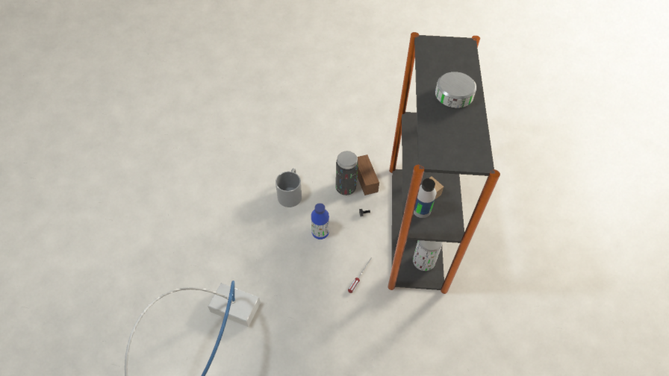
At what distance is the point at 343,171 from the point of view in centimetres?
155.7

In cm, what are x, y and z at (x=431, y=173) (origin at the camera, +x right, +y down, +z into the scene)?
(25.5, -3.8, 136.5)

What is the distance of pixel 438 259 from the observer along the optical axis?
1.520 m

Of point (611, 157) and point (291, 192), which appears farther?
point (611, 157)

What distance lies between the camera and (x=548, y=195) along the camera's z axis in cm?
167.0

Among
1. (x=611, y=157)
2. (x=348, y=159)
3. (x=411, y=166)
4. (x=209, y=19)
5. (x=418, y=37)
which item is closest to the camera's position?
(x=418, y=37)

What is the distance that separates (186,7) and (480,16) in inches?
49.91

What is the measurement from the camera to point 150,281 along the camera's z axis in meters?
1.478

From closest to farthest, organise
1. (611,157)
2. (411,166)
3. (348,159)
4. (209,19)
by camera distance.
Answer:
(411,166) < (348,159) < (611,157) < (209,19)

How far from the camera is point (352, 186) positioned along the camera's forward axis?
1.622 m

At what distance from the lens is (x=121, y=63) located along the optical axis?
201.6 cm

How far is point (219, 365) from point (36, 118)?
115.5cm

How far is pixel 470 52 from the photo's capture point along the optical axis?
1.239 metres

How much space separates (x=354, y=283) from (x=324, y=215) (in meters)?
0.209

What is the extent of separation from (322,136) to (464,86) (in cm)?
76.1

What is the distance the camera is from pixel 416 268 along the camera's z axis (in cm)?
150.2

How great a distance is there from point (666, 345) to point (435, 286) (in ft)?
2.051

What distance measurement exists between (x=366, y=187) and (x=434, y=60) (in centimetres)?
52.3

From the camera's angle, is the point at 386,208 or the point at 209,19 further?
the point at 209,19

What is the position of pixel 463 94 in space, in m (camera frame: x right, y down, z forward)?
(0.276, -0.201, 1.106)

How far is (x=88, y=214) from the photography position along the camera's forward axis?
5.276 ft

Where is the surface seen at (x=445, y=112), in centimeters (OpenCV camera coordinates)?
(24.1, -16.5, 112.3)

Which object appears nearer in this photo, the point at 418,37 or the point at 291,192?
the point at 418,37
